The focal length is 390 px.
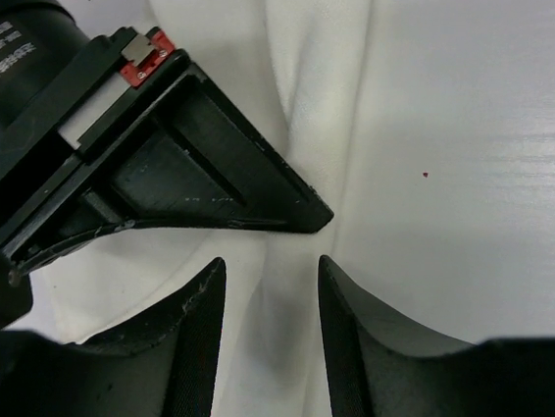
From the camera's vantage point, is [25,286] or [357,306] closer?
[357,306]

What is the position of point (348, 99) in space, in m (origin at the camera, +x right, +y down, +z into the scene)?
(0.031, -0.047, 0.169)

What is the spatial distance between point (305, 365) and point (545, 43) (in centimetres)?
16.0

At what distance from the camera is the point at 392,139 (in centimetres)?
16.2

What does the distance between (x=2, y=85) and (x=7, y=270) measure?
0.094 meters

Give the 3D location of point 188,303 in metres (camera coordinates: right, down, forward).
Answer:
(-0.023, 0.025, 0.098)

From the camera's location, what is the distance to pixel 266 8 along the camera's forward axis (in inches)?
7.16

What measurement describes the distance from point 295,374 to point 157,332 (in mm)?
121

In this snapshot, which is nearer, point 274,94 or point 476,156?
point 476,156

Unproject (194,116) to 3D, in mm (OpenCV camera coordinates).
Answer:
(-30, -34, 141)

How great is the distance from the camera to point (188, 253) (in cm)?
22.2

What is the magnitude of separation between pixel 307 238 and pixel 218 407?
109 mm

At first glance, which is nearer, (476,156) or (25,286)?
(476,156)

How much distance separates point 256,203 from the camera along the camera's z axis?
15.2 cm

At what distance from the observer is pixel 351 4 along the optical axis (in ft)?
0.550

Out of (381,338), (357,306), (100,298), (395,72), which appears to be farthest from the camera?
(100,298)

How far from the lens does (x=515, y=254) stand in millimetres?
137

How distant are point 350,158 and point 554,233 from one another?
0.081 m

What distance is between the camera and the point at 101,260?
0.877ft

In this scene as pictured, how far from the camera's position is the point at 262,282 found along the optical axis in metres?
0.191

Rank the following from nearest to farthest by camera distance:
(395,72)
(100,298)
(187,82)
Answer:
(187,82)
(395,72)
(100,298)

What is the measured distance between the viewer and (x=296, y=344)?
0.596 feet
